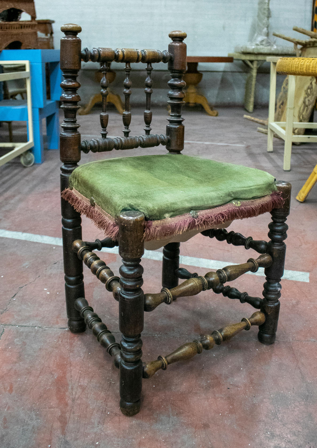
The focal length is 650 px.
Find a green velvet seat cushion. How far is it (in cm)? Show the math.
Location: (168, 185)
Opposite edges: (69, 185), (274, 183)
Apparent size = √((274 - 69)² + (185 - 183)²) = 205 px
True size ≈ 49.7 cm
Depth = focal length × true size / apparent size = 650 × 49.7 / 205 = 157.6 cm
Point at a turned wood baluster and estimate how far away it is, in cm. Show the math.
Location: (66, 171)
Opposite edges: (68, 23), (73, 332)
Apparent size = √((73 - 68)² + (332 - 23)²) = 309 px
True size ≈ 79.9 cm
Depth = focal length × true size / apparent size = 650 × 79.9 / 309 = 168.1 cm
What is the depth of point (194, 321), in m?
1.89
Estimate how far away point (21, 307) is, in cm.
193.2
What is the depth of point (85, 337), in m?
1.80
